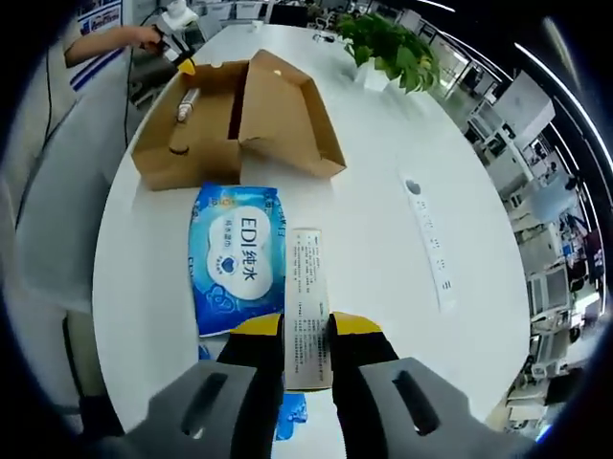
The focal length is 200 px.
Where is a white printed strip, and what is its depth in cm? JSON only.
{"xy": [306, 296], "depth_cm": 12.0}
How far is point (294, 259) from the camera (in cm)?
13.7
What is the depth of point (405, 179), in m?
0.384
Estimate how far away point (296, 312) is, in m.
0.114
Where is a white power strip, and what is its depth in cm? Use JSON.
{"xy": [428, 244], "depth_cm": 32.7}
